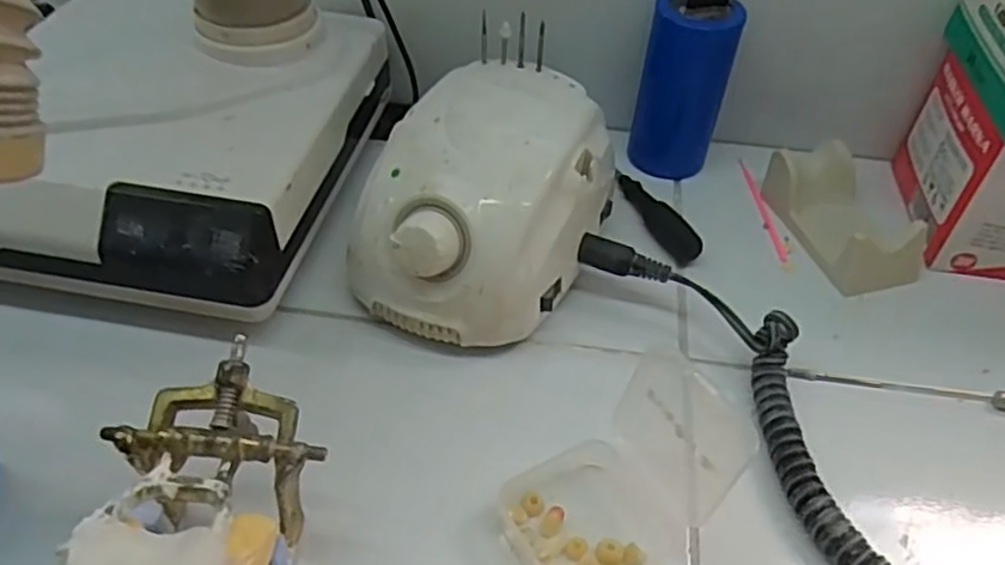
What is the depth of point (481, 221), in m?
0.333
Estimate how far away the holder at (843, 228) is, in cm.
42.8
